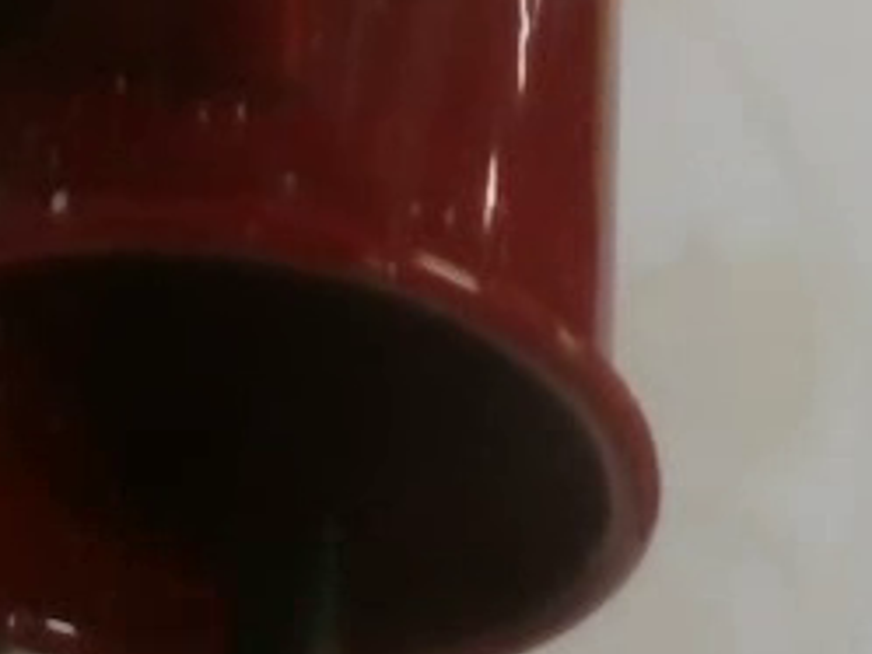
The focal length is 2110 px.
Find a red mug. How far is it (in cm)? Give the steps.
Pixel: (239, 257)
Endpoints: (7, 39), (652, 453)
Span in pixels = sqrt((652 - 7)^2 + (453 - 39)^2) = 766 px
Real span: about 8.3 cm
Depth = focal length * real span / span in pixels = 2110 * 8.3 / 766 = 22.9 cm
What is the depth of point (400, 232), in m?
0.21
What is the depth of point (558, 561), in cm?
24.8
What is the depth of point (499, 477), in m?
0.26
